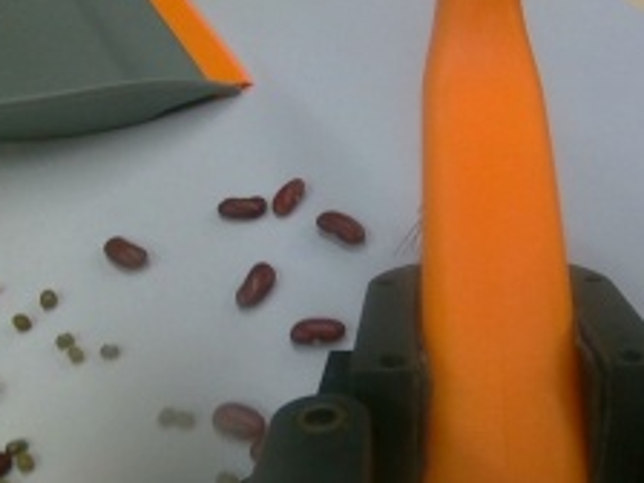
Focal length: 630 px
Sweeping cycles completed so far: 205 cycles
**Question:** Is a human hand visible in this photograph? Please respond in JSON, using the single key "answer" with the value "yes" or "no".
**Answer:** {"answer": "no"}

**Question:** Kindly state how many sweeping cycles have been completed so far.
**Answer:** A total of 205 cycles have been completed so far.

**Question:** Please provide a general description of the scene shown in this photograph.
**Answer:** A dark gripper at the lower right is positioned around an upright orange object above a pale, whitish surface. Dark red beans and smaller greenish ones are scattered across the surface. Part of a grey object with an orange edge is visible at the upper left.

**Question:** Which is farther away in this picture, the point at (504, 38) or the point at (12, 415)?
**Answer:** The point at (12, 415).

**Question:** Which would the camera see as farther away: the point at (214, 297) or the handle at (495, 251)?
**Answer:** The point at (214, 297).

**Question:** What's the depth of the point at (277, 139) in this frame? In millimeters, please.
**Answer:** 243 millimeters.

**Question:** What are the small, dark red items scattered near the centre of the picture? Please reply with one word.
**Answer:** Beans

